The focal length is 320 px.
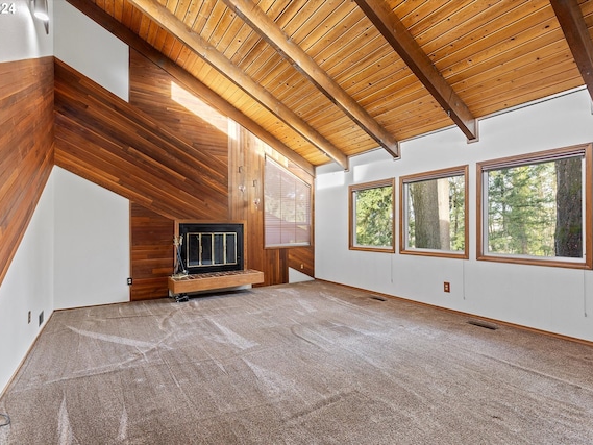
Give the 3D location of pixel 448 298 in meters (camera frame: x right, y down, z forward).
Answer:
(2.03, 1.02, 4.28)

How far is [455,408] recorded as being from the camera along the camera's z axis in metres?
2.00

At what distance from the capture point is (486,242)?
3.96 meters

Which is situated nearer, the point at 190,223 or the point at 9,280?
the point at 9,280

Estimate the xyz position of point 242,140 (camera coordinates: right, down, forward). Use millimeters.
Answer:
(-979, -1493, 5887)

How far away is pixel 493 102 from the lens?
3.66 m

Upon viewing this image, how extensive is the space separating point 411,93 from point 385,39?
33.8 inches

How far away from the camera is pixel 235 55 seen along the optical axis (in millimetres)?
4458

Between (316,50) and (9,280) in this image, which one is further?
(316,50)

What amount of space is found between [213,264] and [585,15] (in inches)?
210

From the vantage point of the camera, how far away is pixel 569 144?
10.5 ft

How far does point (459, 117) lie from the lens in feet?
12.3

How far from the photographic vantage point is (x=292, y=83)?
4584mm

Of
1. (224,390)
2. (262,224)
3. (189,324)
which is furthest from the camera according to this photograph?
(262,224)

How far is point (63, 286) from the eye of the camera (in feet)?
14.6

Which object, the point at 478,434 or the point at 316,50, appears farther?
the point at 316,50

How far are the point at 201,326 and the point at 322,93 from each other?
3357 mm

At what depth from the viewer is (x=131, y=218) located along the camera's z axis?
4.92 metres

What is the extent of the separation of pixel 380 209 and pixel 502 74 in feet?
8.71

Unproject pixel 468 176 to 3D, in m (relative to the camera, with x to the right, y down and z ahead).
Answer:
(2.19, -0.58, 4.08)

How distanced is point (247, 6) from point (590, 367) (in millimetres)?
4586

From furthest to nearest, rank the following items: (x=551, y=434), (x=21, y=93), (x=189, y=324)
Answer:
1. (x=189, y=324)
2. (x=21, y=93)
3. (x=551, y=434)

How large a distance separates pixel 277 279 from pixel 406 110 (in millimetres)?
3753
